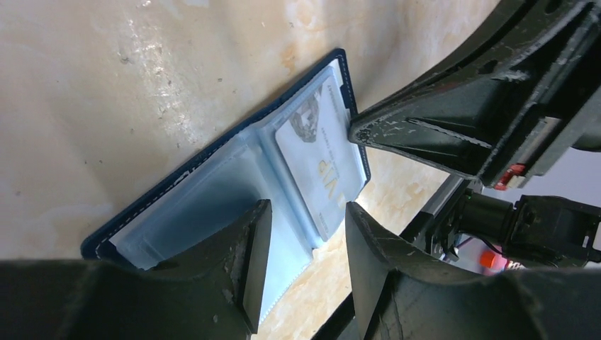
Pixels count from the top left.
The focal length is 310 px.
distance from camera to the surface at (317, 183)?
About 18.0 centimetres from the camera.
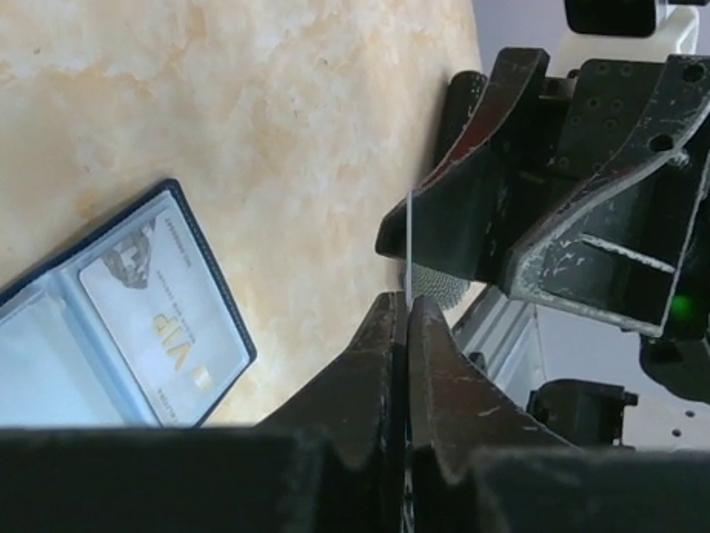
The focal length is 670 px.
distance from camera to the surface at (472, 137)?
About 24.8 centimetres from the camera.
